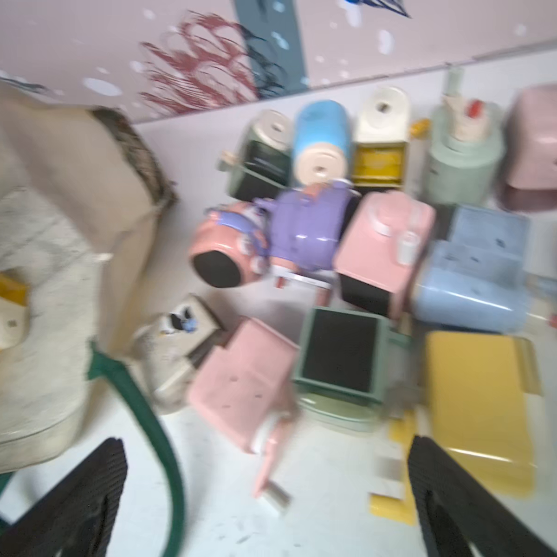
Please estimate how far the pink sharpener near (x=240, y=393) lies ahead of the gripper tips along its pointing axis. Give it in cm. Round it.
Roughly 10 cm.

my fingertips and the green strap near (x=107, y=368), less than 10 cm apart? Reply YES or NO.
NO.

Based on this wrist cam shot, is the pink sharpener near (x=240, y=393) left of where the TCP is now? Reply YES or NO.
YES.

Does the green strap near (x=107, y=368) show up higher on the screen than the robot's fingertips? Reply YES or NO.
YES.

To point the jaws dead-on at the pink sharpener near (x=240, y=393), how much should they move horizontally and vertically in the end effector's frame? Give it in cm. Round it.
Left 2 cm, down 8 cm.

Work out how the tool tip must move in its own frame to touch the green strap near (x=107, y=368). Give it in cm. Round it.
Left 12 cm, down 7 cm, forward 12 cm.

